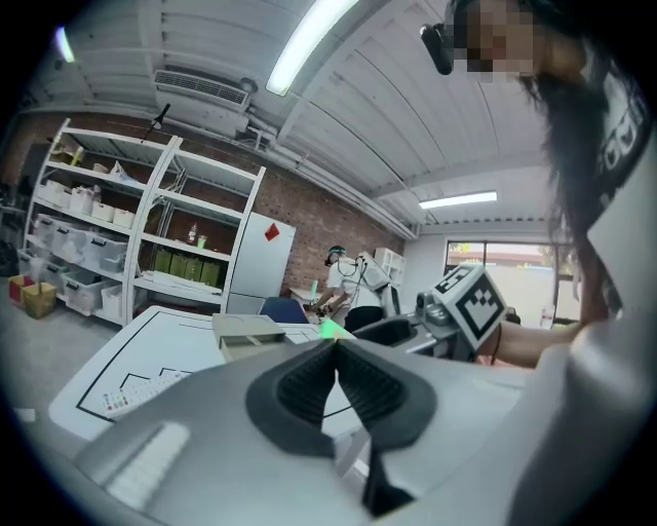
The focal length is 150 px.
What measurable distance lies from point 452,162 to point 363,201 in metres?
1.55

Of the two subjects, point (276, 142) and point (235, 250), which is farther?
point (276, 142)

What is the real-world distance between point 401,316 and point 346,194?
8.565 ft

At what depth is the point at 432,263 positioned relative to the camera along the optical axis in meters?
3.46

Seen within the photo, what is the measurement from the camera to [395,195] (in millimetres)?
2553

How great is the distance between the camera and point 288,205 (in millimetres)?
2265

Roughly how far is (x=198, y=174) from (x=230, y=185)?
0.43 meters

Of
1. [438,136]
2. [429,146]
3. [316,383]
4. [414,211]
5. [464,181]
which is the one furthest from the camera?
[414,211]

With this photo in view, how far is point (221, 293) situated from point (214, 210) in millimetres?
829

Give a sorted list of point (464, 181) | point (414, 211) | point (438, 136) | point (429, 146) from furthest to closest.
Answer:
point (414, 211)
point (464, 181)
point (429, 146)
point (438, 136)

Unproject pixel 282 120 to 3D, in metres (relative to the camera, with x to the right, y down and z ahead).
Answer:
(-0.638, -1.888, 1.591)

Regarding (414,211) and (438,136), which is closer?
(438,136)

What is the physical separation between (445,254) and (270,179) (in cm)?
401.4

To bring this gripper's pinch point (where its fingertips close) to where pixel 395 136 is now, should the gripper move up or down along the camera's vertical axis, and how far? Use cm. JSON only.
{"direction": "up", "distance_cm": 161.4}

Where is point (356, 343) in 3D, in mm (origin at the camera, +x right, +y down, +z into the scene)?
(16, 51, 90)

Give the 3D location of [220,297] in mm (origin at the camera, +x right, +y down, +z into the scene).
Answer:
(-1083, 345, 1316)

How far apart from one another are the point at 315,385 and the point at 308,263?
248.5cm

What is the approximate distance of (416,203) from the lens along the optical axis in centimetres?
284.7

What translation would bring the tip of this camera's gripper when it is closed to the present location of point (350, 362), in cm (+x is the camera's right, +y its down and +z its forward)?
(0.4, 0.7, -2.6)

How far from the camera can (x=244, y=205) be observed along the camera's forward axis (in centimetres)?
190.5

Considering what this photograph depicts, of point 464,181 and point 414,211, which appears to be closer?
point 464,181

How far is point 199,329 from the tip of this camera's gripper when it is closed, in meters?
0.61

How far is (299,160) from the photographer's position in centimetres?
189.6

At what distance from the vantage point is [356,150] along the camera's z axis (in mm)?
1946

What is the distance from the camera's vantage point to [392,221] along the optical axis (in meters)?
3.17

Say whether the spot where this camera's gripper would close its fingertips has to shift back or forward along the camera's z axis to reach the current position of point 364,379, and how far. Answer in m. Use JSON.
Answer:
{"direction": "back", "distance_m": 0.036}

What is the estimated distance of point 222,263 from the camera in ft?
5.08
